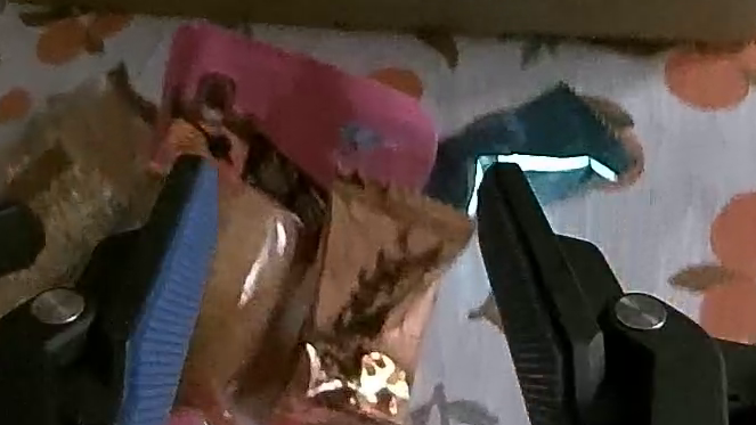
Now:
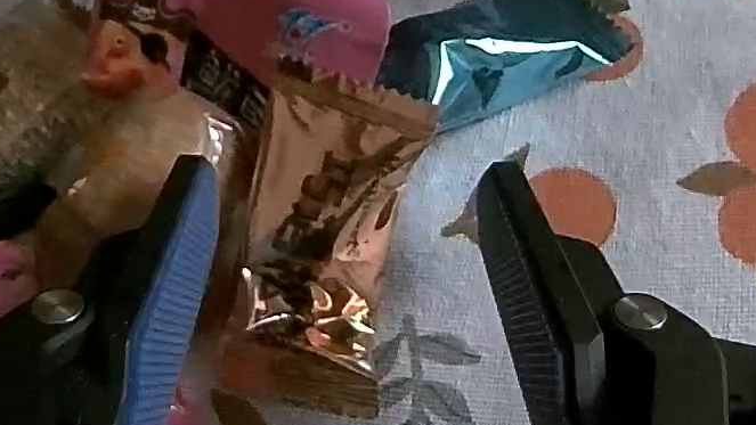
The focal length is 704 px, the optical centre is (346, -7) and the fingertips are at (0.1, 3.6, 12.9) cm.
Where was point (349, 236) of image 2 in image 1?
[397, 319]
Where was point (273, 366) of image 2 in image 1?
[324, 424]
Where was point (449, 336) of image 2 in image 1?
[474, 402]
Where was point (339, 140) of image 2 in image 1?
[390, 241]
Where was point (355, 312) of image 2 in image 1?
[395, 380]
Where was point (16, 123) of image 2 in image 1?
[81, 203]
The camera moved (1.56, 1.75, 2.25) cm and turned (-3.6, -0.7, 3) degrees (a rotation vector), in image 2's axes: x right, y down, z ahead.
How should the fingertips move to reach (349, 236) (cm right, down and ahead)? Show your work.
Match in image 1: (397, 319)
Lens distortion: too large to triangulate
Depth by eye ≈ 12.2 cm
Right of the camera ≈ 0.1 cm
Down from the camera ≈ 4.4 cm
Offset = (right, down, depth) - fingertips = (0.1, 4.4, 12.2) - (0.1, 3.6, 12.9) = (0.0, 0.8, -0.7) cm
Is that point where the fingertips would close? yes
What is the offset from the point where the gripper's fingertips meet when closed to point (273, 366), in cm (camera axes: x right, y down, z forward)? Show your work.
Match in image 1: (324, 424)
Lens distortion: too large to triangulate
Depth by eye ≈ 11.7 cm
Right of the camera ≈ -1.4 cm
Down from the camera ≈ 6.9 cm
Offset = (right, down, depth) - fingertips = (-1.4, 6.9, 11.7) - (0.1, 3.6, 12.9) = (-1.5, 3.3, -1.2) cm
Is that point where the fingertips would close? no
